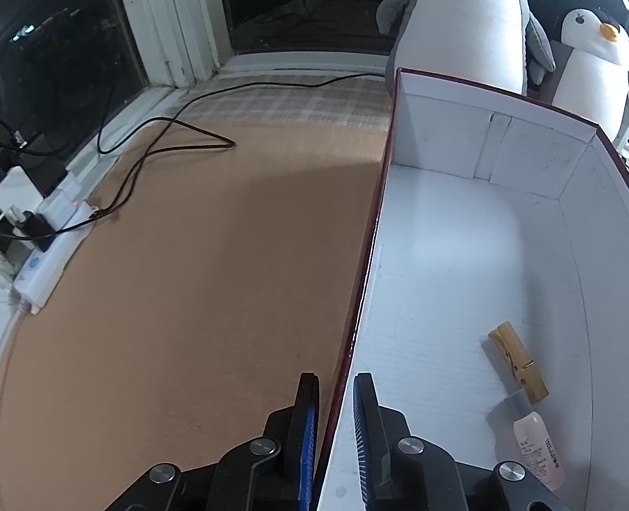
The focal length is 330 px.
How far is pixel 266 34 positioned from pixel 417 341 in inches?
21.39

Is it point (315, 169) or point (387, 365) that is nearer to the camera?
point (387, 365)

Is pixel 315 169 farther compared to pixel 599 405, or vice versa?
pixel 315 169

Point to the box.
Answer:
(626, 285)

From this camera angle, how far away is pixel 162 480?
59 millimetres

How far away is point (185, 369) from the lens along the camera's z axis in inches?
8.11

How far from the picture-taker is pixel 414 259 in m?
0.241

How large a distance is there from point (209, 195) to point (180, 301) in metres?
0.115

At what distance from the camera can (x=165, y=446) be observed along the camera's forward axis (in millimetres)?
174

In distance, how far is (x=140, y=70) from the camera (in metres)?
0.438

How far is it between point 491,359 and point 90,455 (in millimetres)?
301

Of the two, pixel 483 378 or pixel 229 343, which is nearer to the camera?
pixel 483 378

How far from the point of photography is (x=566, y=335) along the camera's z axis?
0.191 meters

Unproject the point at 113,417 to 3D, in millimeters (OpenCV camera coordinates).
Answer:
(-152, 112, 187)

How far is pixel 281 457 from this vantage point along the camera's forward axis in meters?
0.073

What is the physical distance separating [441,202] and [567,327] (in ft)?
0.502

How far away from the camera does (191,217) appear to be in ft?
0.959

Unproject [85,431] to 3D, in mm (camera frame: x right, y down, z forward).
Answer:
(-180, 125, 180)
